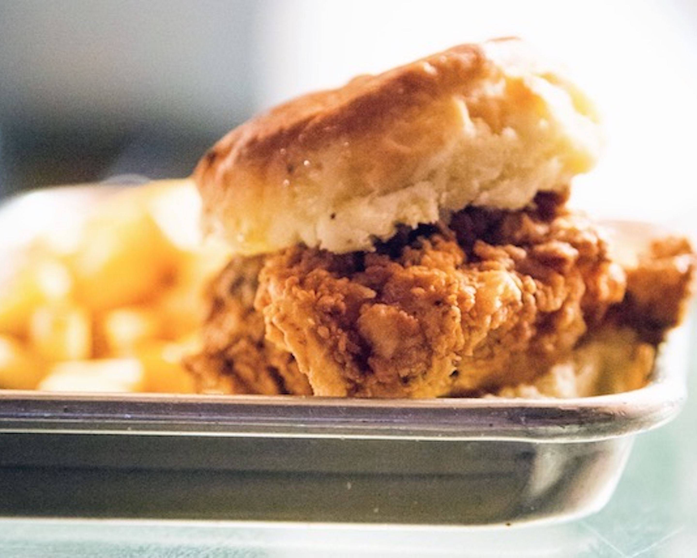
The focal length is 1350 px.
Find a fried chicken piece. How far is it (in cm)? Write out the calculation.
Location: (442, 303)
Edge pixels: (266, 331), (623, 275)
Size in the image = √((623 − 266)² + (331 − 275)²) = 361 px
Actual size ≈ 8.8 cm
Distance = focal length × actual size ÷ size in the image = 1350 × 8.8 ÷ 361 = 32.9 cm
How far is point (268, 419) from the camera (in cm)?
30.1
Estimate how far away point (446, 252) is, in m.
0.332
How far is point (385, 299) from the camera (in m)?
0.321
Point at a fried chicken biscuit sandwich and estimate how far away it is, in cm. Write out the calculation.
Location: (421, 238)
Edge pixels: (229, 262), (686, 241)
Size in the image = √((686 − 229)² + (262 − 241)²) = 457 px
Actual size ≈ 11.3 cm
Distance = focal length × actual size ÷ size in the image = 1350 × 11.3 ÷ 457 = 33.4 cm
